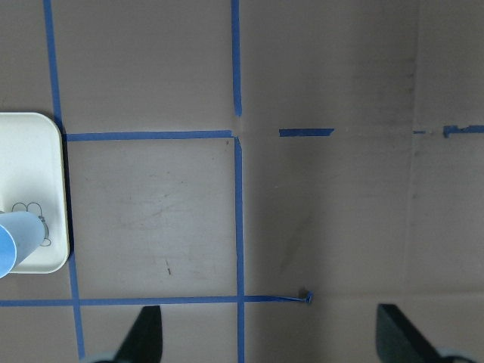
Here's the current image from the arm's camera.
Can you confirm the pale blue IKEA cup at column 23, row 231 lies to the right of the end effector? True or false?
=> False
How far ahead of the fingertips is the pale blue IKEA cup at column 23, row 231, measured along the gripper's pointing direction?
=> Roughly 0.27 m
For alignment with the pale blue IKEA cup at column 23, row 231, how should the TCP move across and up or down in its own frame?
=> 0.29 m left, then 0.03 m down
